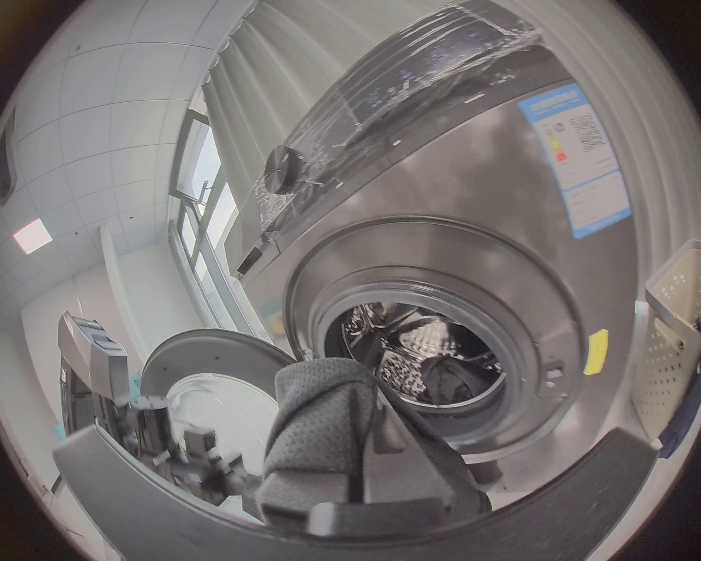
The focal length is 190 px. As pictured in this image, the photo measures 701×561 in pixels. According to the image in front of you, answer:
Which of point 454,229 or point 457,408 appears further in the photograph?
point 457,408

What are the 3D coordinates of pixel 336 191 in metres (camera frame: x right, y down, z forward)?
(-0.014, -0.091, 0.184)

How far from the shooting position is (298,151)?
0.19 meters

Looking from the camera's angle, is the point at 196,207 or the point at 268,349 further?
the point at 196,207

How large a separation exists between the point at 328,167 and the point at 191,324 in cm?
394.7

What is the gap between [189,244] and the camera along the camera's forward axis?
2682mm

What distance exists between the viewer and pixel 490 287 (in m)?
0.15

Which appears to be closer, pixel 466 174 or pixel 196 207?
pixel 466 174

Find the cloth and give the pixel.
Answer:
[321, 416]

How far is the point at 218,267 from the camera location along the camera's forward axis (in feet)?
7.55

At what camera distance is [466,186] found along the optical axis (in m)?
0.12

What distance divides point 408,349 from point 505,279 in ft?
1.68

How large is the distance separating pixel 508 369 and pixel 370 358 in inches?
15.84

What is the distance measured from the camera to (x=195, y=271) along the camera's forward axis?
9.252ft

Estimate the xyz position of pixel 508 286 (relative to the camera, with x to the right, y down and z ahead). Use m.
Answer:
(0.139, 0.006, 0.137)

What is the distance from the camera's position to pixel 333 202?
19.1cm

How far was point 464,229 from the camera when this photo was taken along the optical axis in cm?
14.0

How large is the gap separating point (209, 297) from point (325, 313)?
11.612ft
